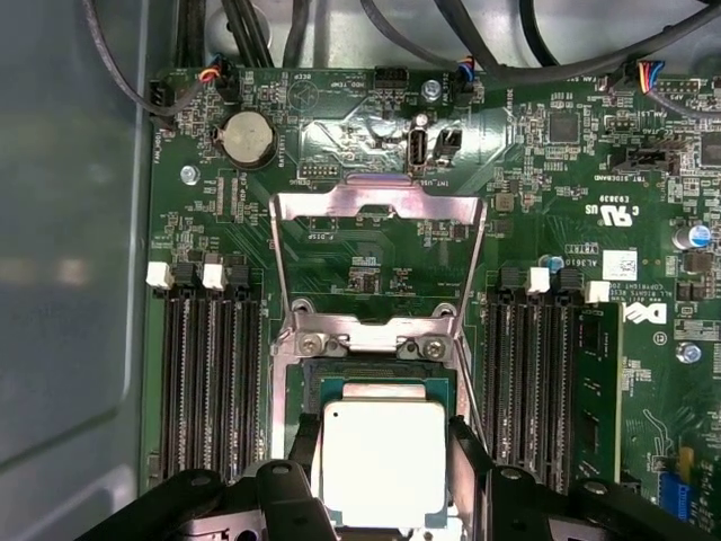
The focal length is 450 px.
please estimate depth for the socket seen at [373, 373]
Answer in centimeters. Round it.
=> 16 cm
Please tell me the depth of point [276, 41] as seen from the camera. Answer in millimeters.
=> 195 mm
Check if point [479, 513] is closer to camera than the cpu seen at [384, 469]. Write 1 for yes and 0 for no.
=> 1
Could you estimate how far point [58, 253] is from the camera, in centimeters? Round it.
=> 13 cm
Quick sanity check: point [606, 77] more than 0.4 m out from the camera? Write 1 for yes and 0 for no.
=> 0
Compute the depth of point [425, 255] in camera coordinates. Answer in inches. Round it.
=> 7 in
